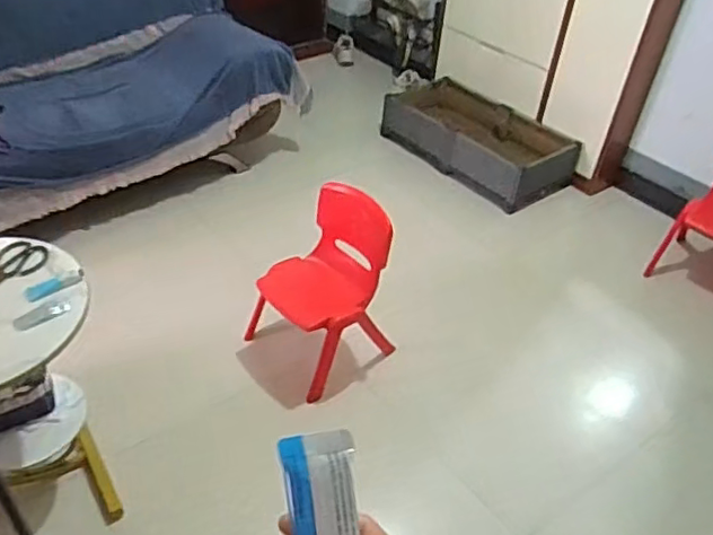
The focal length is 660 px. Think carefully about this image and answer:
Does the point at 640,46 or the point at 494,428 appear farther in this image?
the point at 640,46

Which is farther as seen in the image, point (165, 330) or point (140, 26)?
point (140, 26)

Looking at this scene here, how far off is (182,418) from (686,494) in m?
1.40

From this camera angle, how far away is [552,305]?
90.68 inches

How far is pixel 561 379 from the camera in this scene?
6.652 feet

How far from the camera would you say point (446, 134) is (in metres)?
2.89

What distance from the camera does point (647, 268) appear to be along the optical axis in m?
2.56

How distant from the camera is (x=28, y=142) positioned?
2220 millimetres

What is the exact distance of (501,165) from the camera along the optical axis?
260.9 centimetres

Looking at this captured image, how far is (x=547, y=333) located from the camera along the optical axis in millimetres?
2154

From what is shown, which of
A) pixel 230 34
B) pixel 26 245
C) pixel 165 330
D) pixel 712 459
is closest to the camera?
pixel 26 245

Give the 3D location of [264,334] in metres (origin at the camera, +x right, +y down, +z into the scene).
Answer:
(-0.298, 0.218, 2.118)

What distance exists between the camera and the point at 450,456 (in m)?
1.87

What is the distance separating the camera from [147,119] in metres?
2.39

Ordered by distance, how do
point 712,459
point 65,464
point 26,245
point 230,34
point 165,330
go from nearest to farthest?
point 26,245 → point 65,464 → point 712,459 → point 165,330 → point 230,34

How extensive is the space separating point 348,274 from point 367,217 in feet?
0.66

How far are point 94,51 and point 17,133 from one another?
573mm

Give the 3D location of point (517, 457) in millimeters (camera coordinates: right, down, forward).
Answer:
(454, 541, 1881)

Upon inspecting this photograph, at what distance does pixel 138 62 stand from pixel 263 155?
612 mm

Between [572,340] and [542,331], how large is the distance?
104 millimetres

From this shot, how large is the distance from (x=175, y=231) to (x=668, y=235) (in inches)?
76.84

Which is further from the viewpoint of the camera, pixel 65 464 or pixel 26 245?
pixel 65 464

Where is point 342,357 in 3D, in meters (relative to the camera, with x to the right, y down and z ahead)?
(-0.044, 0.270, 1.975)
